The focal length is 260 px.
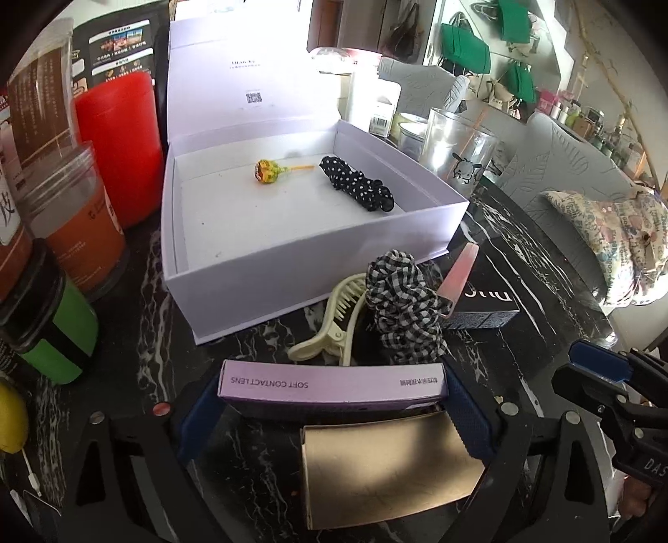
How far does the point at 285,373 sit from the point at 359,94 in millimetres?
391

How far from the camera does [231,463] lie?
3.96 inches

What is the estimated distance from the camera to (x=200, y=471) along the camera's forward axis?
0.307 feet

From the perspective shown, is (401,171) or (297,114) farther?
(297,114)

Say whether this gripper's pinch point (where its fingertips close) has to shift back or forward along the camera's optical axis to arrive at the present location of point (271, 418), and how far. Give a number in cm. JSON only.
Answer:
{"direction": "back", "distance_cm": 2.1}

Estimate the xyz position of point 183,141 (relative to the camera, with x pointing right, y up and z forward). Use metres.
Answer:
(-0.168, 0.159, 0.221)

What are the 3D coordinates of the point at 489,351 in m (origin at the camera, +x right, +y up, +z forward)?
(0.118, -0.051, 0.162)

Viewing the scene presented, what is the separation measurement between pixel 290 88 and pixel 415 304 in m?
0.33

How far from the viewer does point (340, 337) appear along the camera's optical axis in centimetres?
13.5

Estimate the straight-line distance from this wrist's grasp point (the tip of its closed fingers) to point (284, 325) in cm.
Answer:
4.2

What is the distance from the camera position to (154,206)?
0.687 ft

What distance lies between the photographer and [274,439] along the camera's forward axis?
11.3 cm

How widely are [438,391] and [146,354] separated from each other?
0.549 ft

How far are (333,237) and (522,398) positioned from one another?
0.18 m

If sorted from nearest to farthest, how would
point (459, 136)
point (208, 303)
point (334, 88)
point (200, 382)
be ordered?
point (200, 382) < point (208, 303) < point (459, 136) < point (334, 88)

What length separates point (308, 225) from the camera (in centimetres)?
22.0

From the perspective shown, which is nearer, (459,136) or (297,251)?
(297,251)

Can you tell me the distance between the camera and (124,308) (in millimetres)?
146

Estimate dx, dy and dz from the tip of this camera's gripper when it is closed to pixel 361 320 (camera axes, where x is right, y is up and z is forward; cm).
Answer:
(1.8, 1.1, 2.7)

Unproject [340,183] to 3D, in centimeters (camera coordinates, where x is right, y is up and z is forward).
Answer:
(0.9, 10.3, 25.4)

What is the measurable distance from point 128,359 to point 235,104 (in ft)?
0.96

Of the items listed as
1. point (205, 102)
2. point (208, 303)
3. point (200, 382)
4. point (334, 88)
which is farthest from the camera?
point (334, 88)

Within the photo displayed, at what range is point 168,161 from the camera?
0.18 m

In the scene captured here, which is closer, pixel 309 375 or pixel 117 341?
pixel 309 375

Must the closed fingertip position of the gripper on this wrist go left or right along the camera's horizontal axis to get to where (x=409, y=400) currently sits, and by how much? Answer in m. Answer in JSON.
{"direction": "right", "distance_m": 0.030}

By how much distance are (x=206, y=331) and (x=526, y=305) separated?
0.891 ft

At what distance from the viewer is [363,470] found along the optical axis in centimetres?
7.8
